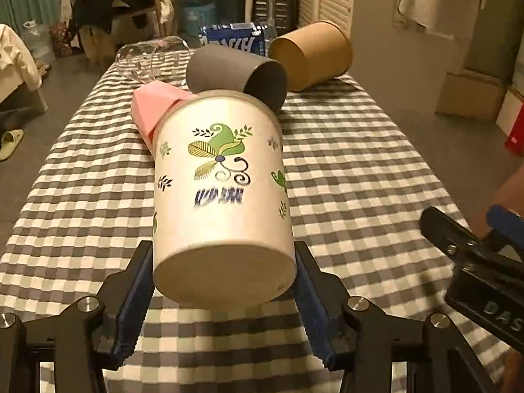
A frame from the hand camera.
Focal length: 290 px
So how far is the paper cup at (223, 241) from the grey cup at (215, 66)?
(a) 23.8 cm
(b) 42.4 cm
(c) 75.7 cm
(a) 23.8 cm
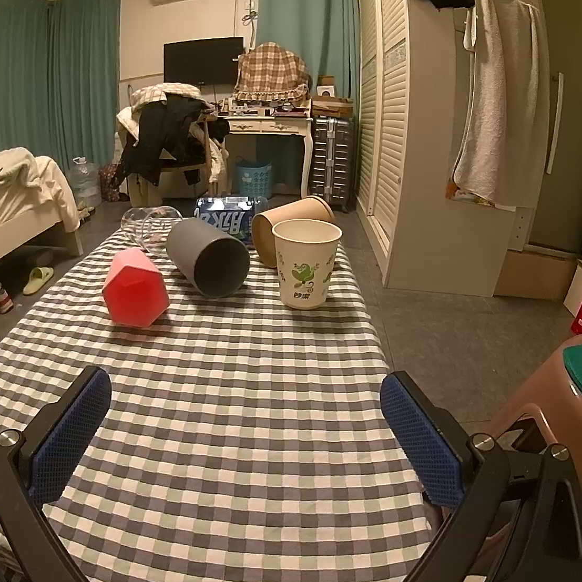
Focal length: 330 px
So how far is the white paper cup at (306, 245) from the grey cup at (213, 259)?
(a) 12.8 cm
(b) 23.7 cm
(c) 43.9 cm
(a) 12.8 cm
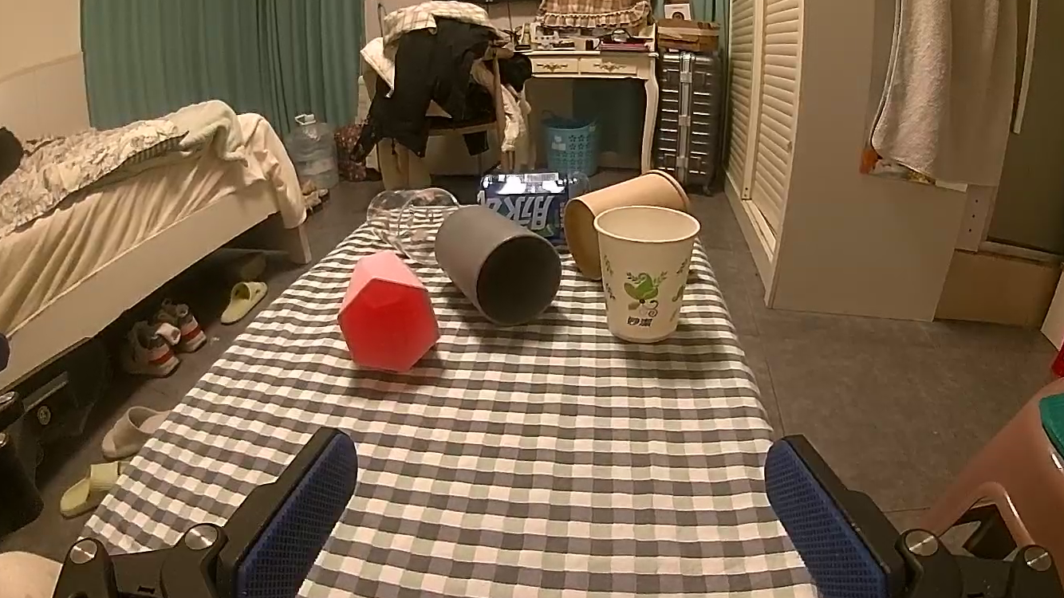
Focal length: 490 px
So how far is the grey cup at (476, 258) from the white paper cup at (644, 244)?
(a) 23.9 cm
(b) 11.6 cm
(b) 11.6 cm
